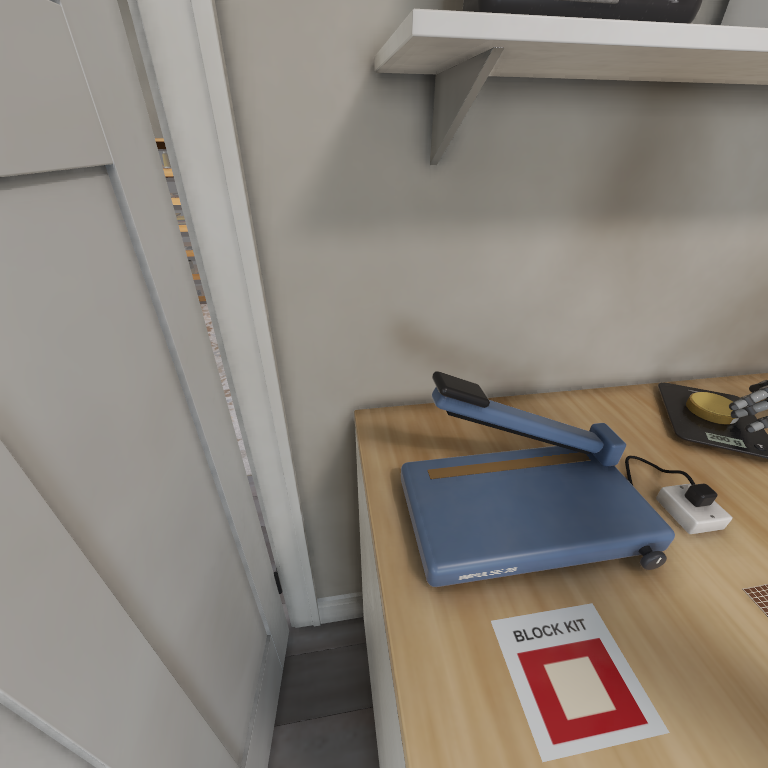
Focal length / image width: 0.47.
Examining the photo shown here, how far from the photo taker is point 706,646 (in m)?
0.45

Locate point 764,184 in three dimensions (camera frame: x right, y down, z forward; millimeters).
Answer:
(711, -373, 707)

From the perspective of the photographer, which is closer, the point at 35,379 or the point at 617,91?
the point at 35,379

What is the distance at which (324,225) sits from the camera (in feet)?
2.05

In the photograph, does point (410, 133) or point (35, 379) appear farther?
point (410, 133)

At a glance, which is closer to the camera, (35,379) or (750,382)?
(35,379)

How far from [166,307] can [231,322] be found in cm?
14.6

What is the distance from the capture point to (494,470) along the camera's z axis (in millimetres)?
621

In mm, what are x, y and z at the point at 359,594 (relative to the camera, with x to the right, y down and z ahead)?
(-81, 700, 1258)

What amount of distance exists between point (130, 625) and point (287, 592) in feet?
2.64

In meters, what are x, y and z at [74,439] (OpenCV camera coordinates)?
(-0.310, 0.056, 0.379)

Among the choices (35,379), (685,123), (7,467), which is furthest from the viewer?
(685,123)

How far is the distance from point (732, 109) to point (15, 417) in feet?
3.46

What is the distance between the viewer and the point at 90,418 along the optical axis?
40.1 cm

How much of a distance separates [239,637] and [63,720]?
1.797ft

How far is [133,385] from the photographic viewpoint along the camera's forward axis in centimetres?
47.4

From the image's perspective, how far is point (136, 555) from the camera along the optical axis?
476 millimetres

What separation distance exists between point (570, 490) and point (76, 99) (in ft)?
2.54

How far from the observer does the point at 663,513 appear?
24.19 inches

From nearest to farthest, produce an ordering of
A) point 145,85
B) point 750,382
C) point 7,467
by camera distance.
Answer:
point 7,467
point 750,382
point 145,85

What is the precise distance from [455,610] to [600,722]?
174 millimetres

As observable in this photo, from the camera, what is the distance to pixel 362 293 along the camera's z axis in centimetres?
70.0

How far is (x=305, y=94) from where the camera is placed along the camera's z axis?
20.85 inches
